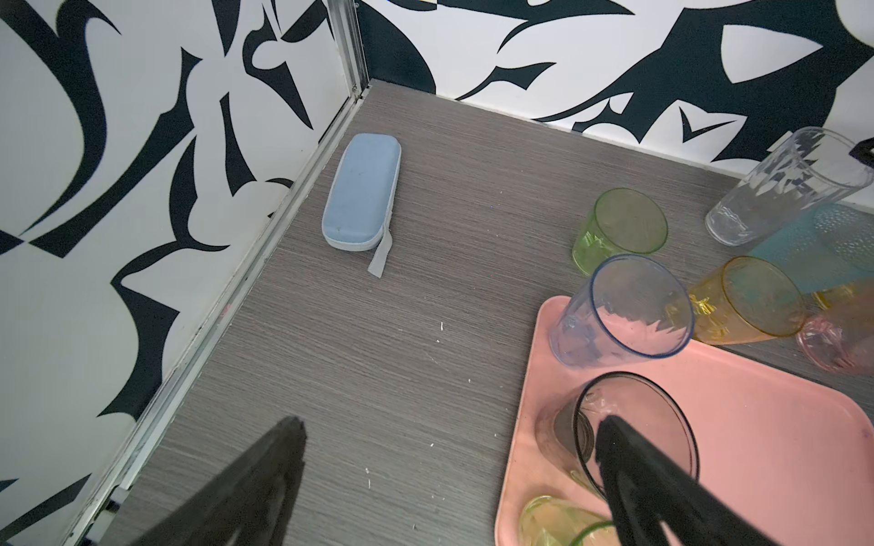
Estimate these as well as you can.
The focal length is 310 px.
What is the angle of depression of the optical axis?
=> 66 degrees.
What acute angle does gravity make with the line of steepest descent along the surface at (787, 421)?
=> 89 degrees.
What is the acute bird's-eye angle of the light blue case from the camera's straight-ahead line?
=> 0 degrees.
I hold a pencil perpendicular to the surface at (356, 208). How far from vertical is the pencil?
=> 4 degrees.
